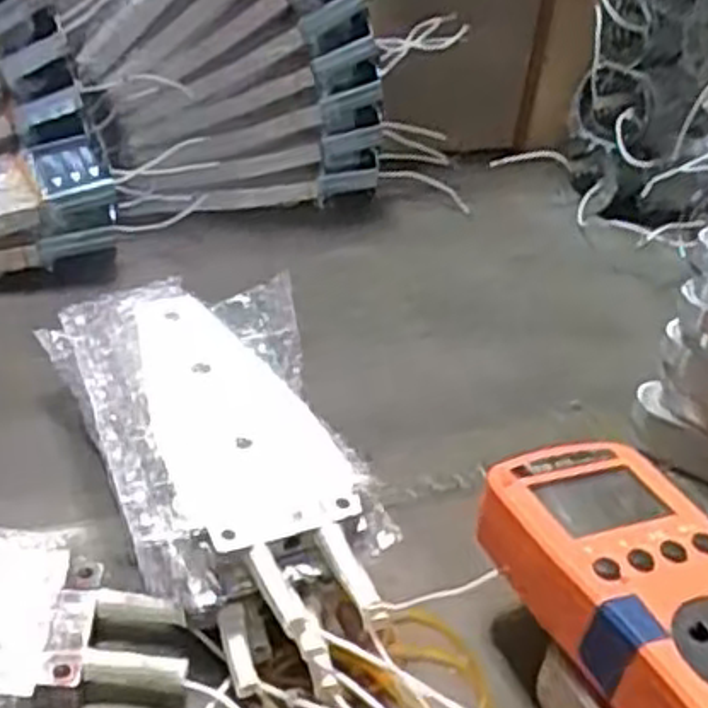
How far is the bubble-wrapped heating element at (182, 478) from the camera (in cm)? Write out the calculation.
Edges: (73, 305), (211, 622)
Real size ≈ 14.5 cm
Apparent size = √((211 - 73)² + (622 - 305)²) = 346 px
Focal length ≈ 990 px
Distance from the camera = focal length × real size / apparent size = 990 × 14.5 / 346 = 41.5 cm
